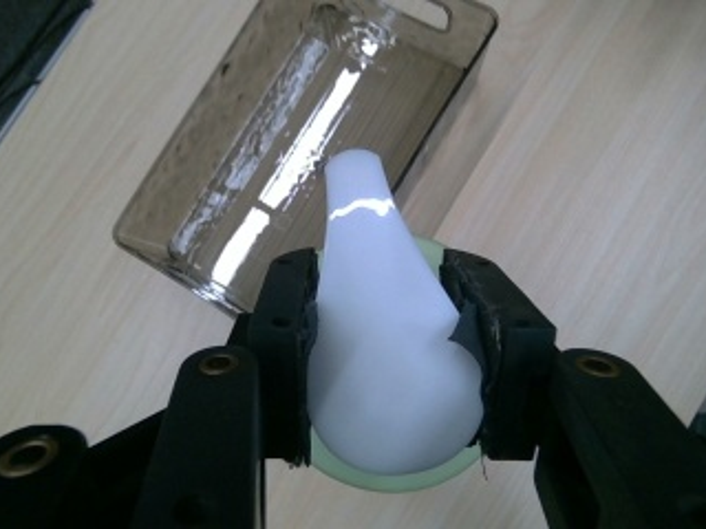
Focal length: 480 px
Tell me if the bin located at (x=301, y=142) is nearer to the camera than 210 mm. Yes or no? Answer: No.
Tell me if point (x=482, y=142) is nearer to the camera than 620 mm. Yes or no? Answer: Yes.
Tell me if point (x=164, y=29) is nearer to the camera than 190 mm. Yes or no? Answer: No.
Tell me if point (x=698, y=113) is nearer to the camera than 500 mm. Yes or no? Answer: Yes.
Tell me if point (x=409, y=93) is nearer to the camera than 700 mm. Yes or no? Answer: Yes.
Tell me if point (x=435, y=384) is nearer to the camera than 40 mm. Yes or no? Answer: No.
